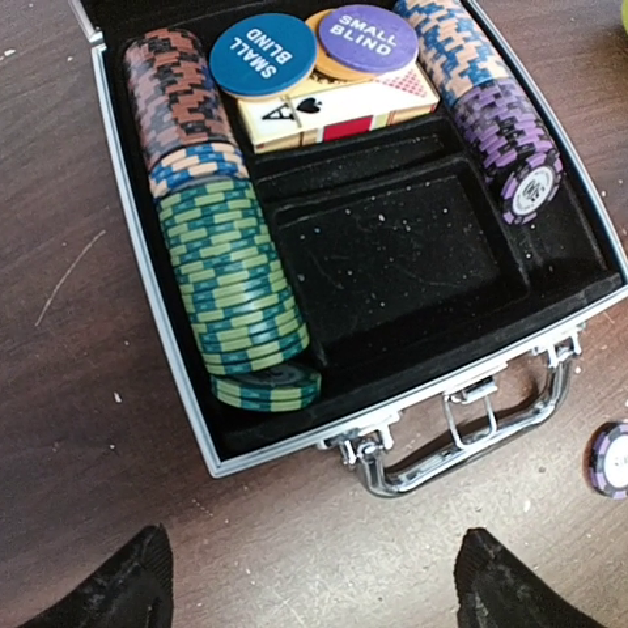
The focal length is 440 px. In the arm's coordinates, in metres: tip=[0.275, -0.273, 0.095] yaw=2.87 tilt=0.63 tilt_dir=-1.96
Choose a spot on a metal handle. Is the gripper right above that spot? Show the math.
Metal handle: at (381, 483)
Spot straight below the gripper: (297, 493)
Gap right in the image ≈ 0.033 m
Gap up in the image ≈ 0.006 m
Image right, in the arm's axes = (cos(yaw), sin(yaw)) = (cos(2.87), sin(2.87)) = (-0.963, 0.268)
Image up, in the arm's axes = (-sin(yaw), cos(yaw)) = (-0.268, -0.963)
Move = gap right × image right + gap up × image up = 0.033 × (-0.963, 0.268) + 0.006 × (-0.268, -0.963) = (-0.033, 0.003) m
Target = tip + move = (0.275, -0.273) + (-0.033, 0.003) = (0.242, -0.270) m
Distance to move = √((-0.033)² + 0.003²) = 0.033 m
Lined up (within 0.02 m)? 0.033 ≥ 0.02, so no
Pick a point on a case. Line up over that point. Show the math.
Case: at (424, 293)
Spot straight below the gripper: (297, 493)
Gap right in the image ≈ 0.055 m
Gap up in the image ≈ 0.085 m
Image right, in the arm's axes = (cos(yaw), sin(yaw)) = (cos(2.87), sin(2.87)) = (-0.963, 0.268)
Image up, in the arm's axes = (-sin(yaw), cos(yaw)) = (-0.268, -0.963)
Move = gap right × image right + gap up × image up = 0.055 × (-0.963, 0.268) + 0.085 × (-0.268, -0.963) = (-0.076, -0.067) m
Target = tip + move = (0.275, -0.273) + (-0.076, -0.067) = (0.199, -0.340) m
Distance to move = √((-0.076)² + (-0.067)²) = 0.101 m
Lined up before moving (within 0.02 m)? 0.101 ≥ 0.02, so no
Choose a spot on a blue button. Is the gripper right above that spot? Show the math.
Blue button: at (264, 55)
Spot straight below the gripper: (297, 493)
Gap right in the image ≈ -0.018 m
Gap up in the image ≈ 0.183 m
Image right, in the arm's axes = (cos(yaw), sin(yaw)) = (cos(2.87), sin(2.87)) = (-0.963, 0.268)
Image up, in the arm's axes = (-sin(yaw), cos(yaw)) = (-0.268, -0.963)
Move = gap right × image right + gap up × image up = -0.018 × (-0.963, 0.268) + 0.183 × (-0.268, -0.963) = (-0.032, -0.181) m
Target = tip + move = (0.275, -0.273) + (-0.032, -0.181) = (0.243, -0.454) m
Distance to move = √((-0.032)² + (-0.181)²) = 0.184 m
Lined up (within 0.02 m)? 0.184 ≥ 0.02, so no
